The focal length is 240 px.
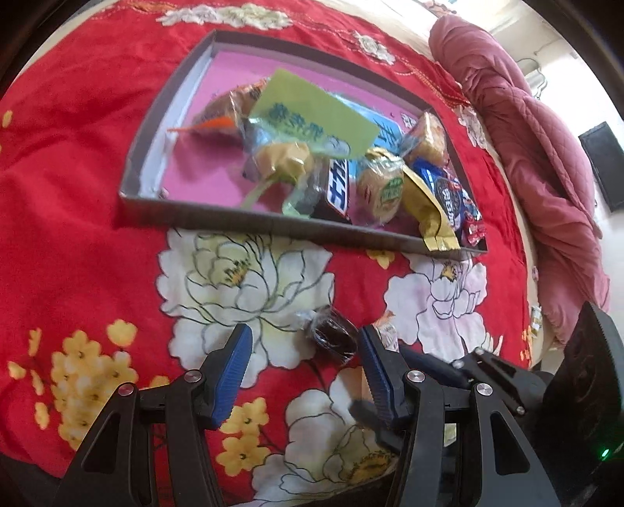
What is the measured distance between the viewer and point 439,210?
15.1 cm

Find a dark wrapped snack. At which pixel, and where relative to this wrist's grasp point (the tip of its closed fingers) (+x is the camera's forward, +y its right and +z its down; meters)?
(331,336), offset (0.000, 0.014, 0.004)

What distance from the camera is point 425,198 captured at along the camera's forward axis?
15.7 centimetres

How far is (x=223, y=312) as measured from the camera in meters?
0.124

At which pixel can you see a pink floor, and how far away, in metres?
(218, 175), 0.139 metres

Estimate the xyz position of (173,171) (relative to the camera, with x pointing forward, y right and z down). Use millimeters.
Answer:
(127, -85, -61)

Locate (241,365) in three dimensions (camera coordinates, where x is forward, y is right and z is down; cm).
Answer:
(10.1, -3.0, 4.5)

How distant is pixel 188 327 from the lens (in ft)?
0.375

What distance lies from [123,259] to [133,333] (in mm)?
39

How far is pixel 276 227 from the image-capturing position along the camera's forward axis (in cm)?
12.9

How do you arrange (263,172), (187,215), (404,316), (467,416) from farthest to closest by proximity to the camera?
1. (404,316)
2. (263,172)
3. (187,215)
4. (467,416)

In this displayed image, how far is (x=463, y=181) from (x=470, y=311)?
148 mm

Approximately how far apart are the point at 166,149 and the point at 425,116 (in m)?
0.245

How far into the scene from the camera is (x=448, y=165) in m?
0.243

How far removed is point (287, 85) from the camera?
0.372 ft

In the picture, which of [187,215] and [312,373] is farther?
[312,373]

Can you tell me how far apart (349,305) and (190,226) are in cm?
10.9

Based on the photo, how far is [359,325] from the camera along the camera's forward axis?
155 mm

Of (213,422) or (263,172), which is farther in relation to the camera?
(263,172)

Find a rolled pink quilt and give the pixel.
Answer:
(538, 156)
